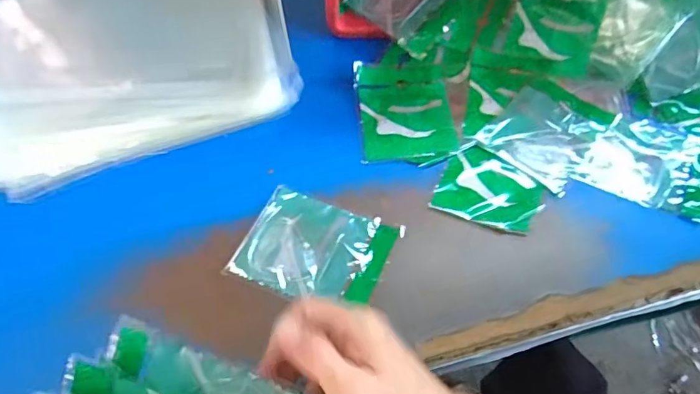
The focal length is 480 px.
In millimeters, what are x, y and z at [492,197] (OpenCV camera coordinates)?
(145, 1, 477)

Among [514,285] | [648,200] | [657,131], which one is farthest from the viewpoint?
[657,131]

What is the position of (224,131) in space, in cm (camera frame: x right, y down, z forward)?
(-13.8, -7.3, 53.9)

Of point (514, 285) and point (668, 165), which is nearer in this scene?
point (514, 285)

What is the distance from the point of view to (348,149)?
20.64 inches

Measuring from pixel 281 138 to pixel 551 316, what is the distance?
33.9cm

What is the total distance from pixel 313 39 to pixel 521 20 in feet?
0.855

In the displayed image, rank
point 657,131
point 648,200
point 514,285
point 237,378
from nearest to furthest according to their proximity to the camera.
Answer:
point 237,378, point 514,285, point 648,200, point 657,131

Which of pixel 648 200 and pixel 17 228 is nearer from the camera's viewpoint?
pixel 648 200

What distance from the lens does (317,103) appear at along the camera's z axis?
1.795ft

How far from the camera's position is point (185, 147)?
53.0cm

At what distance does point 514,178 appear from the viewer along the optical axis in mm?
489

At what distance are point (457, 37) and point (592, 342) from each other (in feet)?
2.770

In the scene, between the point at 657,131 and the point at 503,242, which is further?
the point at 657,131

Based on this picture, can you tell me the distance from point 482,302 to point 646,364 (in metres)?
0.926

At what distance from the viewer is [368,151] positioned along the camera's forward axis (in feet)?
1.703

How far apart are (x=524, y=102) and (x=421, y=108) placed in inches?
4.69

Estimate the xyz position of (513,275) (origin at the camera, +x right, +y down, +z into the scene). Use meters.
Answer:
(0.150, 0.072, 0.427)

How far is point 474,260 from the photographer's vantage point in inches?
17.14

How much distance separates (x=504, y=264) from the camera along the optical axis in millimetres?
432

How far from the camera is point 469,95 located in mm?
547

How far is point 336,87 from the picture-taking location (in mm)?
557

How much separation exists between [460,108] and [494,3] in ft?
0.547
